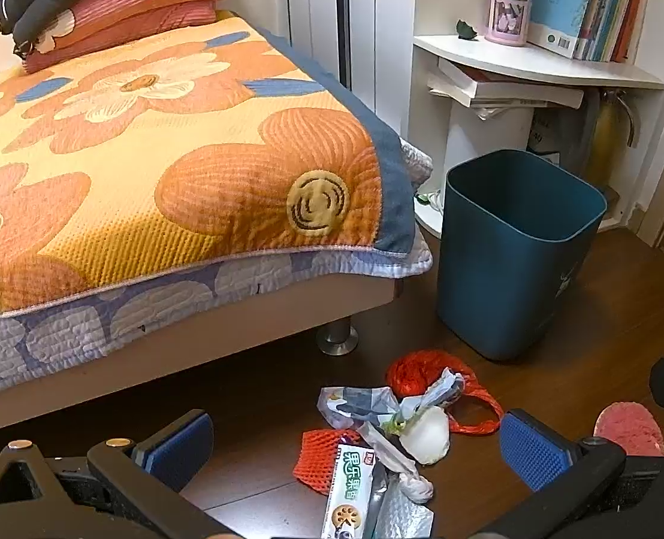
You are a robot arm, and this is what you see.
<question>I'd like to know the distance between the thermos at x=611, y=138 and the dark teal bin at x=518, y=249. [centimetres] Number only.</question>
<answer>56.9</answer>
<question>Is the surface at x=537, y=130 farther from the camera than the orange floral cover at x=123, y=165, or is it the other way around?</question>
<answer>surface at x=537, y=130</answer>
<question>Give the depth of the thermos at x=611, y=138 relative to the camera. [centimetres] Number only.</question>
<answer>86.6</answer>
<question>The green biscuit wrapper at x=347, y=497 or the crumpled printed wrapper at x=353, y=402: which one is nearer the camera?</question>
<answer>green biscuit wrapper</answer>
<question>Determine the distance from the surface at x=95, y=188 to the crumpled printed wrapper at x=353, y=402. [centimetres] Number only.</question>
<answer>44.0</answer>
<question>What's the z-distance of the dark teal bin at x=518, y=249 from the camera, in centimetres? Number only.</question>
<answer>55.7</answer>
<question>Does the surface at x=549, y=194 sit beyond the 29 cm mark from the camera? Reply YES or NO.</question>
<answer>YES.</answer>
<question>which one closer to camera, the surface at x=237, y=234 or the surface at x=510, y=393?</question>
<answer>surface at x=237, y=234</answer>
